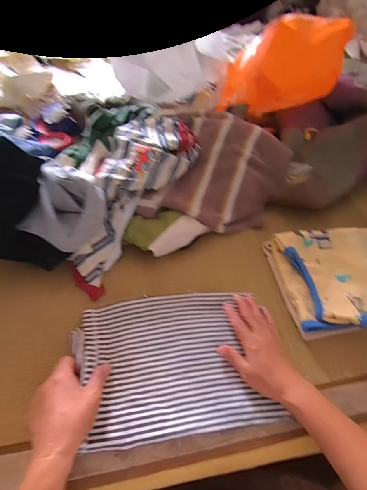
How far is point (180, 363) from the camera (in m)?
0.395
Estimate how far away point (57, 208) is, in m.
0.416
